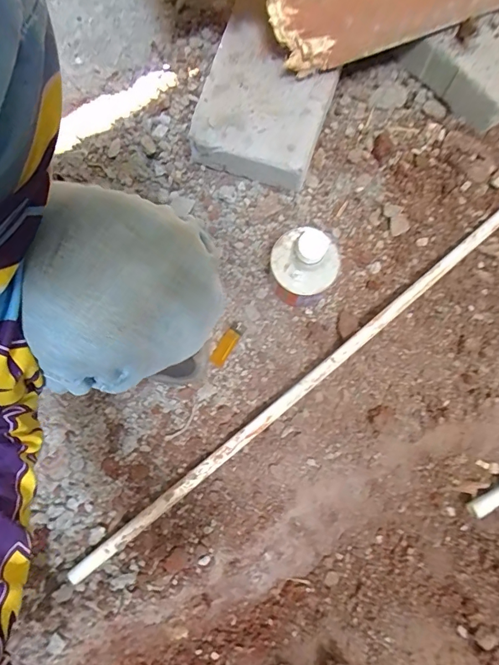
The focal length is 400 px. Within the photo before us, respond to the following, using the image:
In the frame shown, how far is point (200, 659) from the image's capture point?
2.072 feet

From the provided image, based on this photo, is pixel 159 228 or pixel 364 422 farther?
pixel 364 422

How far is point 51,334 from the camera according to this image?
0.212 metres

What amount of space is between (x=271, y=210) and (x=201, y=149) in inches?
5.81

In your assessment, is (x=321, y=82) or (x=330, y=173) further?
(x=330, y=173)

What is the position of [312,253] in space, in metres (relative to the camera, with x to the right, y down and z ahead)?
(0.089, -0.111, 0.560)

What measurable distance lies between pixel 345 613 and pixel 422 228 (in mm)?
612

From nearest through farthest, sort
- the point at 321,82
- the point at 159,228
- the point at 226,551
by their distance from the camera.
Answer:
the point at 159,228
the point at 226,551
the point at 321,82

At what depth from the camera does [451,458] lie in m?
0.633

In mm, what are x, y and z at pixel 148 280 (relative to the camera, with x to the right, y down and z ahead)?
(-55, -28, 213)

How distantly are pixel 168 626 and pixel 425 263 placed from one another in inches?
26.51

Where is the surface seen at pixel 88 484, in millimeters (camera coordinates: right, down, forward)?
(-235, 221, 580)

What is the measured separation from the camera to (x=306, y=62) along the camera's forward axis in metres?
0.588

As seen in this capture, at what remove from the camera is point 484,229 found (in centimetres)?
61.2

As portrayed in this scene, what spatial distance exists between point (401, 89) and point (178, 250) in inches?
26.22

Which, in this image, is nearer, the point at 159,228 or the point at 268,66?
the point at 159,228

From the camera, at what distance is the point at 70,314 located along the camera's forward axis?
8.01 inches

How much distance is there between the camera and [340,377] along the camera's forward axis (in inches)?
23.78

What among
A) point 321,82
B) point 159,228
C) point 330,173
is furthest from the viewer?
point 330,173

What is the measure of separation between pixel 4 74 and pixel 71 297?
97 millimetres

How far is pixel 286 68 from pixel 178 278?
0.540 metres

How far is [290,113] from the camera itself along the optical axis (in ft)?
2.020

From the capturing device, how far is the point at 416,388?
59.4cm
